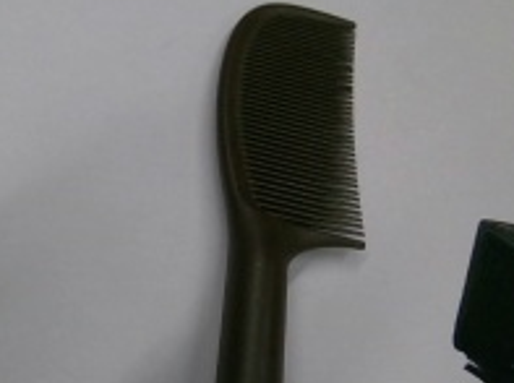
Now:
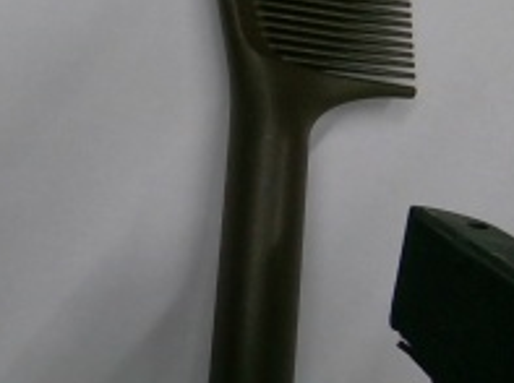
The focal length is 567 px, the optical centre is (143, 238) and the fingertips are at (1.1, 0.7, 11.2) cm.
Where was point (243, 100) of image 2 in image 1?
[238, 239]
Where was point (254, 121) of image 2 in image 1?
[247, 252]
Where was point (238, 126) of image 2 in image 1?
[234, 258]
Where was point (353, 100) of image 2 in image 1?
[319, 247]
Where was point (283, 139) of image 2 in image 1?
[269, 266]
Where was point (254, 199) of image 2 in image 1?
[247, 310]
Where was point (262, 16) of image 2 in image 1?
[252, 184]
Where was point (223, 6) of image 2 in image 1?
[224, 176]
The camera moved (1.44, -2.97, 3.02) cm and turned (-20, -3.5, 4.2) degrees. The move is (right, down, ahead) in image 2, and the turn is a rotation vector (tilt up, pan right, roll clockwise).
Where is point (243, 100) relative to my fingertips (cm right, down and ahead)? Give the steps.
Same point in image 1: (238, 239)
Lens distortion: small
With the camera's turn undone = (238, 239) rotated by (20, 3.5, -4.2) degrees = (274, 22)
Disparity in y = 22 − 100 = -78 px
Pixels from centre = 22 − 238 = -216 px
Depth = (focal length × move down − pixels from centre × move ahead) / disparity = (567 × (-2.97) − (-216) × 3.02) / (-78) = (-1683.99 − (-652.32)) / (-78) = -1031.67 / (-78) = 13.2 cm
Right of the camera = (x − centre x) × depth / focal length = (243 − 143) × 13.2 / 567 = 2.3 cm
Down from the camera = (y − centre y) × depth / focal length = (100 − 238) × 13.2 / 567 = -3.2 cm
From the fingertips = (right, down, depth) − fingertips = (2.3, -3.2, 13.2) − (1.1, 0.7, 11.2) = (1.2, -3.9, 2.0) cm
Would closing now pinch that exact spot? no
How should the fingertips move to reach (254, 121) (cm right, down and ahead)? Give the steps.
Same point in image 1: (247, 252)
Lens distortion: small
With the camera's turn undone = (247, 252) rotated by (20, 3.5, -4.2) degrees = (284, 36)
Disparity in y = 36 − 121 = -85 px
Pixels from centre = 36 − 238 = -202 px
Depth = (focal length × move down − pixels from centre × move ahead) / disparity = (567 × (-2.97) − (-202) × 3.02) / (-85) = (-1683.99 − (-610.04)) / (-85) = -1073.95 / (-85) = 12.6 cm
Right of the camera = (x − centre x) × depth / focal length = (254 − 143) × 12.6 / 567 = 2.5 cm
Down from the camera = (y − centre y) × depth / focal length = (121 − 238) × 12.6 / 567 = -2.6 cm
From the fingertips = (right, down, depth) − fingertips = (2.5, -2.6, 12.6) − (1.1, 0.7, 11.2) = (1.4, -3.3, 1.4) cm
Would closing now pinch that exact spot? no
